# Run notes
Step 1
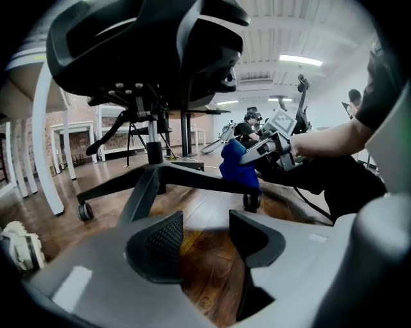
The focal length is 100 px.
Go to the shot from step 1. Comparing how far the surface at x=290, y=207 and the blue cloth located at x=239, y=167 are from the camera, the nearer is the blue cloth located at x=239, y=167.
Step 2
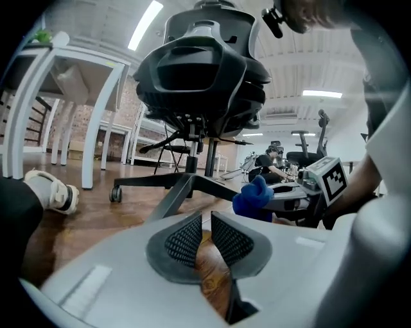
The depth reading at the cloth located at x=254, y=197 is 154 mm.
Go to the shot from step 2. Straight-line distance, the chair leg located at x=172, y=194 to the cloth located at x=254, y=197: 187 mm.
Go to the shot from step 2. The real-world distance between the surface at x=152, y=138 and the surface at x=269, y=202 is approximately 3026 mm.
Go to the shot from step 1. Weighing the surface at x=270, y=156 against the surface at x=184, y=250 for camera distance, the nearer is the surface at x=184, y=250.
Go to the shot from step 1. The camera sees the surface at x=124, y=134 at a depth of 2029 mm.
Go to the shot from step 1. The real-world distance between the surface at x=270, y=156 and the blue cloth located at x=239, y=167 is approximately 99 mm.
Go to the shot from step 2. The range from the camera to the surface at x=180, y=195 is 247 mm.
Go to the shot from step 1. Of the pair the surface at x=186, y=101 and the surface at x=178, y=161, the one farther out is the surface at x=178, y=161.
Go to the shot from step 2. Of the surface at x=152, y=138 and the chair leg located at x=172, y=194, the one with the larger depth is the surface at x=152, y=138.
